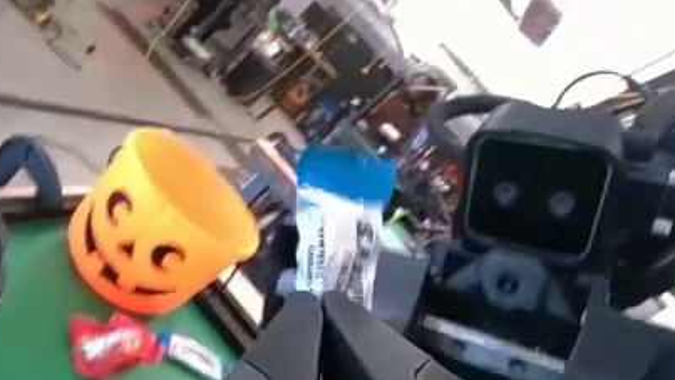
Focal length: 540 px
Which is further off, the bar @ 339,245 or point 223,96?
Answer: point 223,96
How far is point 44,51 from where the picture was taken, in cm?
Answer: 318
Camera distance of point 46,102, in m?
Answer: 2.73
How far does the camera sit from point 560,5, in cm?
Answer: 405
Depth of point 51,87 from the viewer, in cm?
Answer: 290
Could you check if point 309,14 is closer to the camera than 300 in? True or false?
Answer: True.
